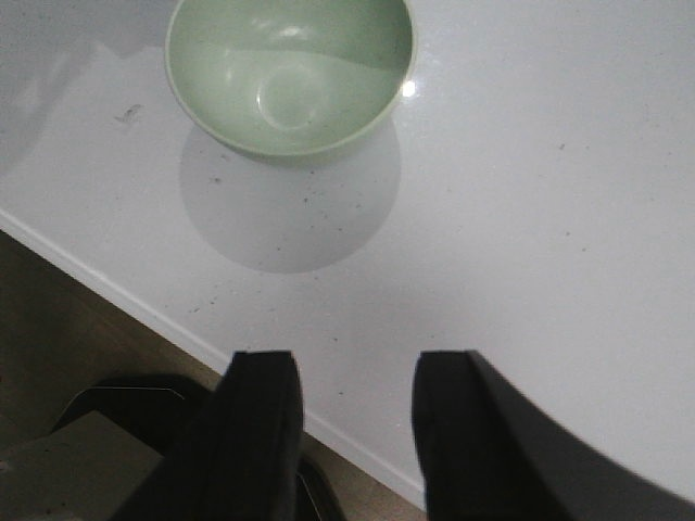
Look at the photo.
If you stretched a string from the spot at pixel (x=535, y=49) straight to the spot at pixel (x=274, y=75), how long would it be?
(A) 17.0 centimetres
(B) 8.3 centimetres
(A) 17.0 centimetres
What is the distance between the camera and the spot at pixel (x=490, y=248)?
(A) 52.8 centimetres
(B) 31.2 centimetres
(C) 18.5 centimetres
(B) 31.2 centimetres
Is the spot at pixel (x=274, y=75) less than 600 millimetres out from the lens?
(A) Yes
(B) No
(A) Yes
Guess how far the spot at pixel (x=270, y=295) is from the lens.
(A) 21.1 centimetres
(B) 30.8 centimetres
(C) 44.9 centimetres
(B) 30.8 centimetres
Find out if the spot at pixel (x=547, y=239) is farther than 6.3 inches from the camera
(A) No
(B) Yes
(B) Yes
